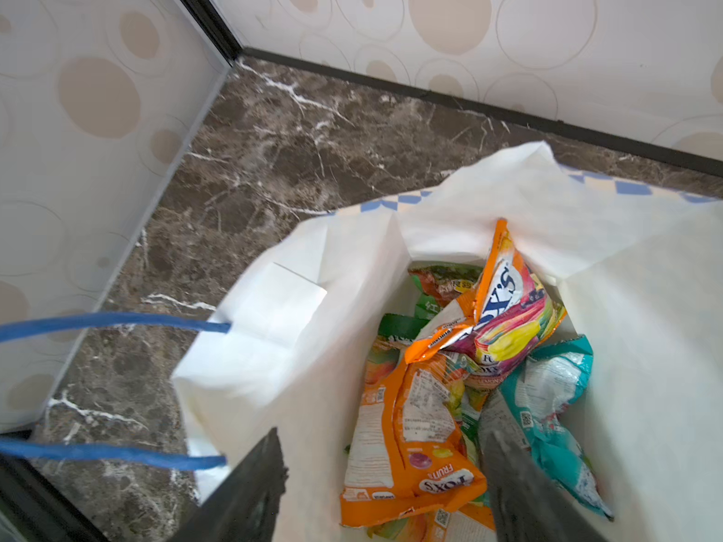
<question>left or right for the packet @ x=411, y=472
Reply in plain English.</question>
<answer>I'd say right.</answer>
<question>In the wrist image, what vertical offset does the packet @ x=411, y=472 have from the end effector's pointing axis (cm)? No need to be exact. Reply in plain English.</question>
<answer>Looks like 15cm down.</answer>
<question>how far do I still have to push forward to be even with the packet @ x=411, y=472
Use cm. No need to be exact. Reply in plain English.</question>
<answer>Roughly 9cm.</answer>
